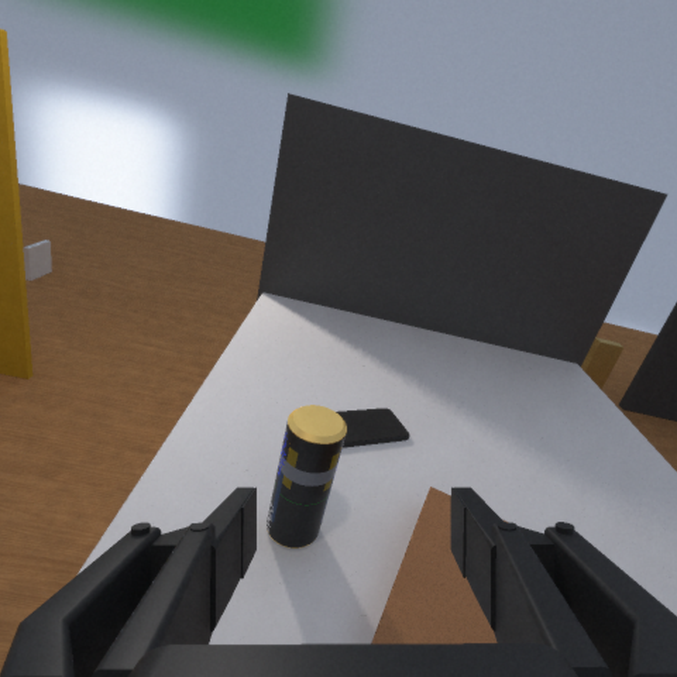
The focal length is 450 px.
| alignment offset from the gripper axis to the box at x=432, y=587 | right: 6.8 centimetres, down: 15.3 centimetres |
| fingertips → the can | 24.1 centimetres |
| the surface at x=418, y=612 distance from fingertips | 26.9 centimetres |
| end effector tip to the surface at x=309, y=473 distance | 23.9 centimetres |
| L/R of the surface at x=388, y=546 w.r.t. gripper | right |
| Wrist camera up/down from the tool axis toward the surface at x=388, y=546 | down |
